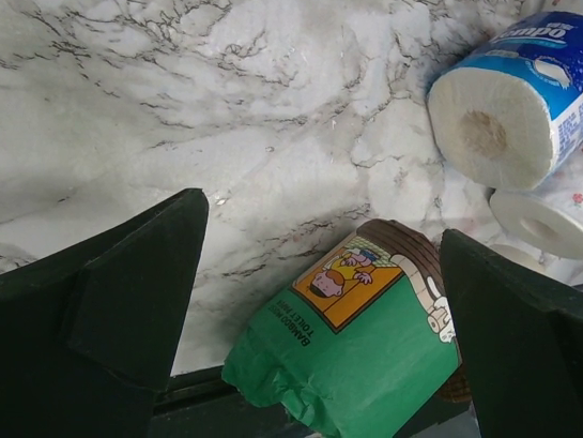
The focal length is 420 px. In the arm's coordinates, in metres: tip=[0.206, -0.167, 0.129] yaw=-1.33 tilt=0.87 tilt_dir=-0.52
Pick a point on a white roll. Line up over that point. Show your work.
White roll: at (565, 217)
Where the gripper would land: (193, 174)
Gap right in the image ≈ 0.293 m
Gap up in the image ≈ -0.073 m
Image right, in the arm's axes = (cos(yaw), sin(yaw)) = (cos(-1.33), sin(-1.33)) = (0.238, -0.971)
Image up, in the arm's axes = (-sin(yaw), cos(yaw)) = (0.971, 0.238)
Move = gap right × image right + gap up × image up = 0.293 × (0.238, -0.971) + (-0.073) × (0.971, 0.238) = (-0.001, -0.302) m
Target = tip + move = (0.206, -0.167) + (-0.001, -0.302) = (0.205, -0.469) m
Distance to move = √((-0.001)² + (-0.302)²) = 0.302 m
Lined up before the move (within 0.02 m)? 0.302 ≥ 0.02, so no
